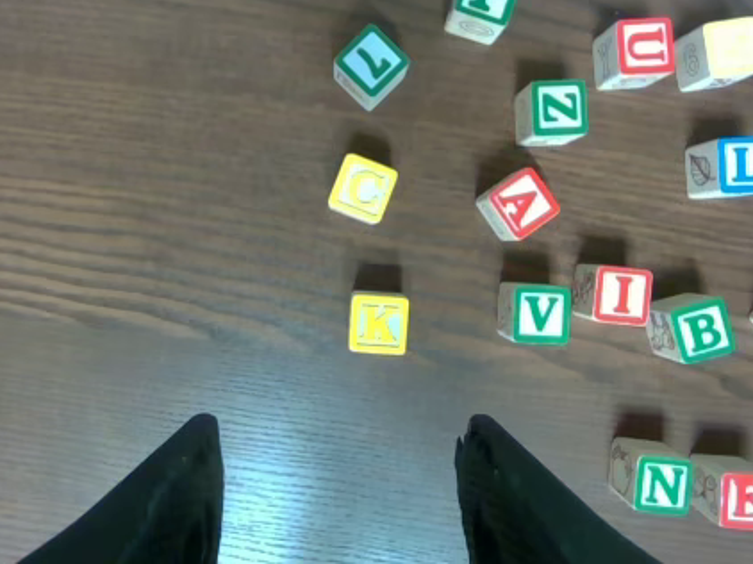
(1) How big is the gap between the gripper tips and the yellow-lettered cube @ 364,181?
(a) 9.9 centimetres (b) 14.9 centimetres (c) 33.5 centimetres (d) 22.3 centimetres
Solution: d
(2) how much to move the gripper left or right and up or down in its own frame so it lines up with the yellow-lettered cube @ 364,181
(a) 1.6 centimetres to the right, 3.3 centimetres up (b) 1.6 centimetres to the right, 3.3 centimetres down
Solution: b
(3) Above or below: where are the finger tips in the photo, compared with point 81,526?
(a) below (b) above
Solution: b
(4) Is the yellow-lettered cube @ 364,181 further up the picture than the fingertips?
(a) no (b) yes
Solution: b
